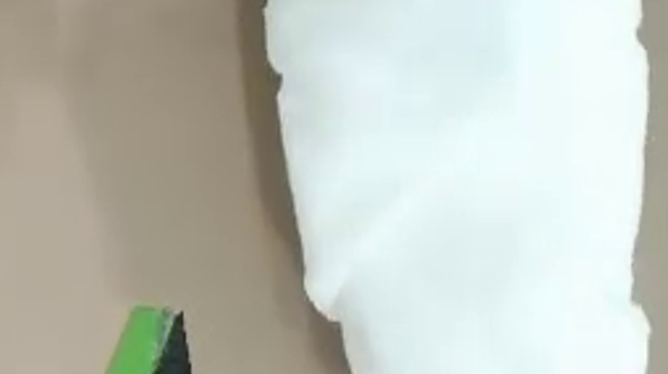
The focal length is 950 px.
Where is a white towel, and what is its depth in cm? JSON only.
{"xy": [449, 79], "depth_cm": 19.5}
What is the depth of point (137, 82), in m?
0.22
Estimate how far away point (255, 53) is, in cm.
24.0
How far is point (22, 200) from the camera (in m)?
0.21
